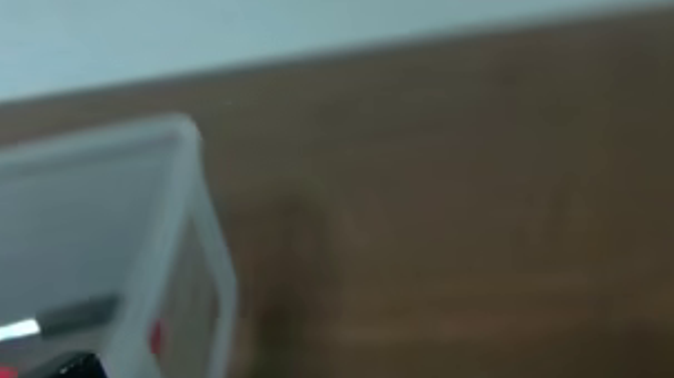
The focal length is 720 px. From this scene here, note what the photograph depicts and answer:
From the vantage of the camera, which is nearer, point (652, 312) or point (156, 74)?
point (652, 312)

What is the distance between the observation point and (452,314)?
344 mm

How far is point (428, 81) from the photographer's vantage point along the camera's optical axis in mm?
543

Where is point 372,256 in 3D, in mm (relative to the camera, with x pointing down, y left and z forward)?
(36, -21, 395)

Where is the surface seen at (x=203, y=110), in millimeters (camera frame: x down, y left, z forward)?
(-64, 105, 598)

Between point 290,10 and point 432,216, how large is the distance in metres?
0.282

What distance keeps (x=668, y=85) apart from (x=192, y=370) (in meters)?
0.347

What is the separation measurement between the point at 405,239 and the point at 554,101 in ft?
0.527

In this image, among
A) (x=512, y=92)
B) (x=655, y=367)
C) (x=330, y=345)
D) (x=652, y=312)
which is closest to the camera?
(x=655, y=367)

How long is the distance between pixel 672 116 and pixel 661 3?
0.177m

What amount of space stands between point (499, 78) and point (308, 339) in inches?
10.19

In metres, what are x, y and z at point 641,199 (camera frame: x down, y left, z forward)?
(0.006, -0.165, 0.374)

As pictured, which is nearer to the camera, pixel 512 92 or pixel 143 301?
pixel 143 301

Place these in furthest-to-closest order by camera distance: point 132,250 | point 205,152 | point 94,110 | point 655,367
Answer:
point 94,110 > point 205,152 > point 132,250 > point 655,367

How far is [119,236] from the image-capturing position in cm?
38.3

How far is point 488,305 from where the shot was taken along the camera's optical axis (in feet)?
1.125

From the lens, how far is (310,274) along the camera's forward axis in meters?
0.397

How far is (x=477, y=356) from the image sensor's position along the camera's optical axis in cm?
32.0

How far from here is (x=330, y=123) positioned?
52.8 centimetres

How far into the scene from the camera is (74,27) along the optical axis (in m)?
0.660

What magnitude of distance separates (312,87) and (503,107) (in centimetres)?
16.8

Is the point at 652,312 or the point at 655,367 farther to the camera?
the point at 652,312

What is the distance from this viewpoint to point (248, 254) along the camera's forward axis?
42.5 cm
